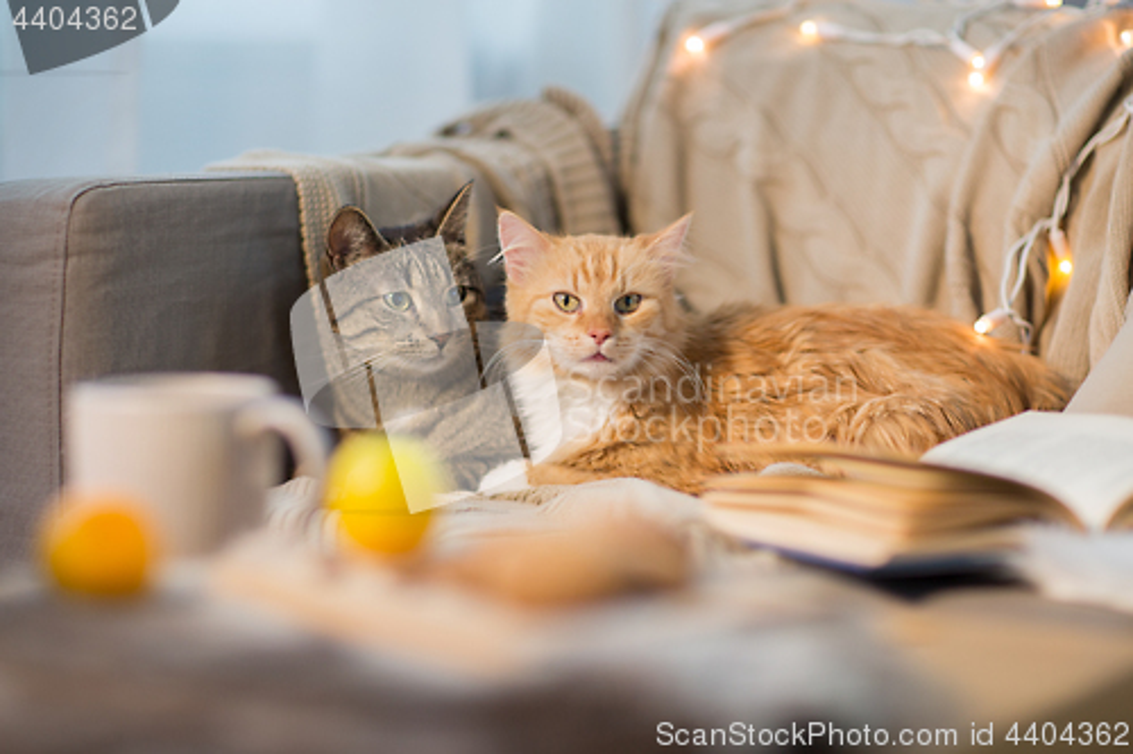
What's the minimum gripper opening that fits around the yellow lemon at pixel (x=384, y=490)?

That'd be about 2.3 in.

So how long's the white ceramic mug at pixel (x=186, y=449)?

Maybe 4.4 in.

